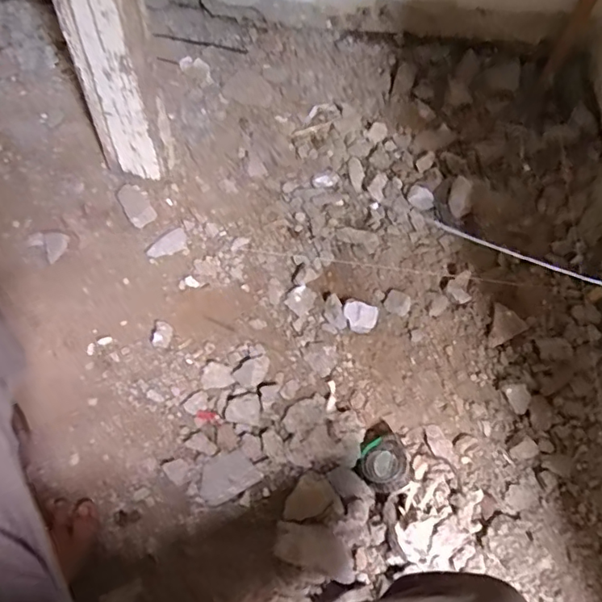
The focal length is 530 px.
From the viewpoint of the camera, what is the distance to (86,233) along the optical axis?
902 mm

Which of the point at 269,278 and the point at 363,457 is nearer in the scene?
the point at 363,457

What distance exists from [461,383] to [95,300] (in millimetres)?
601

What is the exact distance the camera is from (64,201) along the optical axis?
93.2 cm

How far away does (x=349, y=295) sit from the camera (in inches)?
34.20

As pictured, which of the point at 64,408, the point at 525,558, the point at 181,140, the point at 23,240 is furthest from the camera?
the point at 181,140

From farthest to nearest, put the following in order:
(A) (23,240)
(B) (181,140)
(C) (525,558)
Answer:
(B) (181,140) → (A) (23,240) → (C) (525,558)

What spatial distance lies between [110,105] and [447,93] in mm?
617

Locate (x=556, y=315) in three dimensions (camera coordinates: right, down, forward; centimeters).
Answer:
(41.5, 2.4, 86.2)

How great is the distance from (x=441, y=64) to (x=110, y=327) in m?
0.793

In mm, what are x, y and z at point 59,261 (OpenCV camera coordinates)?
(-407, -67, 894)

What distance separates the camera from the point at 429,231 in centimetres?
88.6

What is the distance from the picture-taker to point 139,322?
85.6 centimetres

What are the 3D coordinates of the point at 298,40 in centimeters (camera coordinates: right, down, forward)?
(-0.4, -52.2, 106.5)

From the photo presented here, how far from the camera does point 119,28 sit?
0.723m

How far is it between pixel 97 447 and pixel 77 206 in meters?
0.418

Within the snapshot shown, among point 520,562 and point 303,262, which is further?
point 303,262

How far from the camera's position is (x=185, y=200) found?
0.940 meters

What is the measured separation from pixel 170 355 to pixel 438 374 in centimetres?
41.9

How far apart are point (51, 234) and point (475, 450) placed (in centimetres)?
76.8

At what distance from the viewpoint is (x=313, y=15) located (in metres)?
1.027

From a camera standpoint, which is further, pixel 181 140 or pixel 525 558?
pixel 181 140

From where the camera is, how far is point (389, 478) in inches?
28.73
